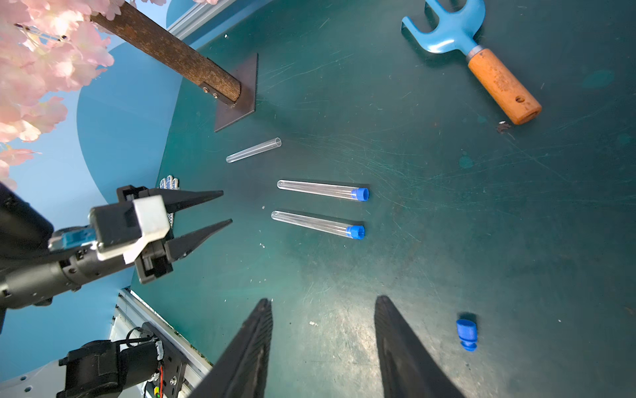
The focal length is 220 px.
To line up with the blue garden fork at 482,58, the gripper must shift right.
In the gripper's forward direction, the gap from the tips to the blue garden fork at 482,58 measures 19.8 cm.
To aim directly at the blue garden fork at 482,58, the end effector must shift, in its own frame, up.
